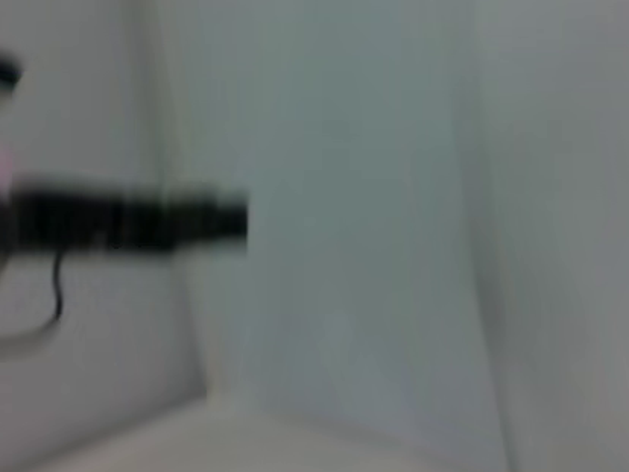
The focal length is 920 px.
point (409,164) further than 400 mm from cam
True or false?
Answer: True.
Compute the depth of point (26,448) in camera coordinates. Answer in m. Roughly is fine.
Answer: 0.94
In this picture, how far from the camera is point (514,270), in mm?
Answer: 638
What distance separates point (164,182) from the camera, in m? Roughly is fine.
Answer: 0.99
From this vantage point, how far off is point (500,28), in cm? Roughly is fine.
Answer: 60
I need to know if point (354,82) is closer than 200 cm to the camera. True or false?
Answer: True.
